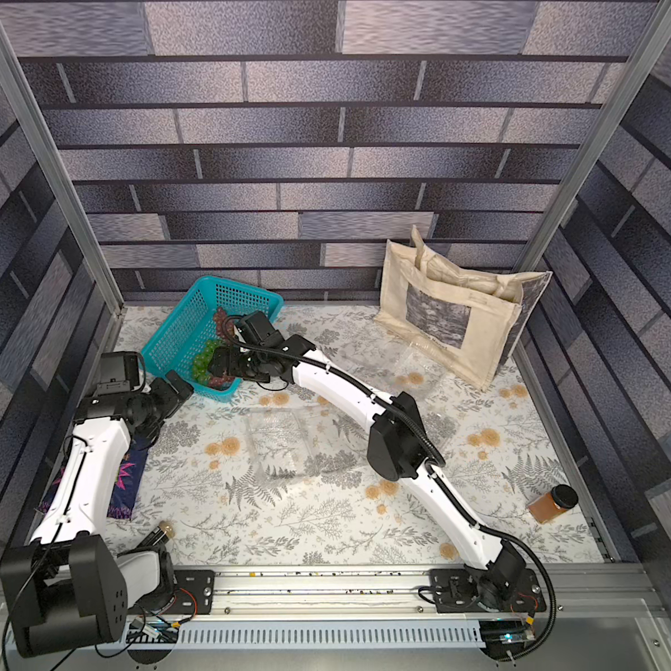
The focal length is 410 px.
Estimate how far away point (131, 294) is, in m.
1.257
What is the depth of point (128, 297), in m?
1.267
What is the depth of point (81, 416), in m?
0.563
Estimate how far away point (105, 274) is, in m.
1.160
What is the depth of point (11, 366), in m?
0.806
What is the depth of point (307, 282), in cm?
122.7
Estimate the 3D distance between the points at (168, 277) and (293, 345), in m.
0.615
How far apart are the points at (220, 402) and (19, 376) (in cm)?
43.0
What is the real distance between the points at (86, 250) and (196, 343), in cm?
38.2
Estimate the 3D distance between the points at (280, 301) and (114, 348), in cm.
48.4
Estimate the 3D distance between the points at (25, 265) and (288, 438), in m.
0.683
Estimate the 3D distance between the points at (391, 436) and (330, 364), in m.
0.165
